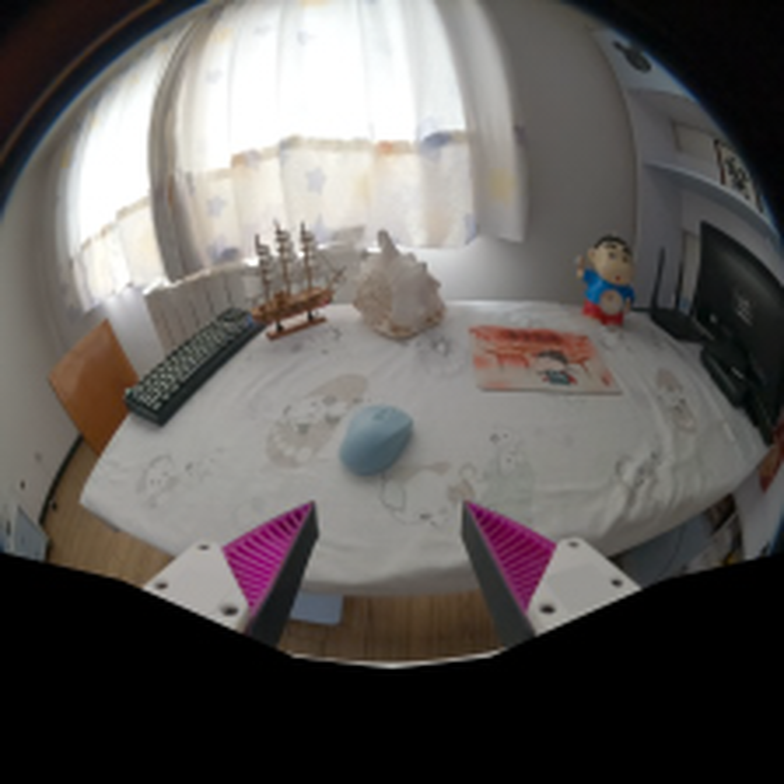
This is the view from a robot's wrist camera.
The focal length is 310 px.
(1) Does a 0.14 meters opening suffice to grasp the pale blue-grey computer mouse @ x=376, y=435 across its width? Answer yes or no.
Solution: yes
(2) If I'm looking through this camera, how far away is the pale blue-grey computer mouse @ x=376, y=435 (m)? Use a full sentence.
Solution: Seen from the camera, the pale blue-grey computer mouse @ x=376, y=435 lies at a depth of 0.328 meters.
